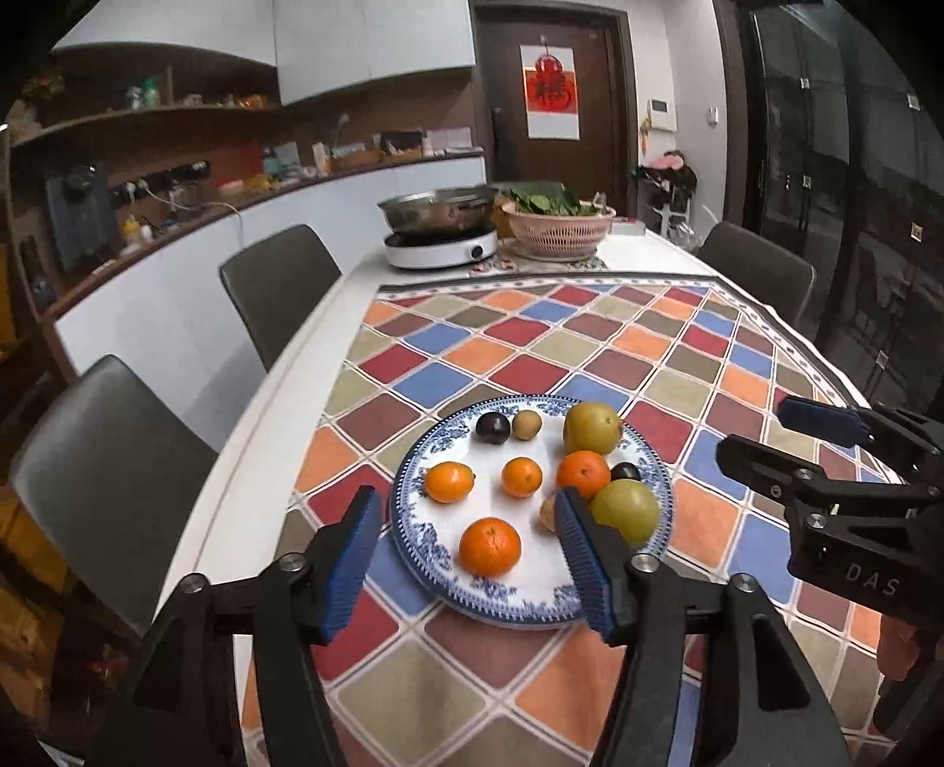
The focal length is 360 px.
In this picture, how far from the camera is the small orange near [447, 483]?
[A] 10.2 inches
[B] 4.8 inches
A
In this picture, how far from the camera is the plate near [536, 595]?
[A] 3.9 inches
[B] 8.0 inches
B
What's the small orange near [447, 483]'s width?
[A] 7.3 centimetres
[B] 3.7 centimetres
B
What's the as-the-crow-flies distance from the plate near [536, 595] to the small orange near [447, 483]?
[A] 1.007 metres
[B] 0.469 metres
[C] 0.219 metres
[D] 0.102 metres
D
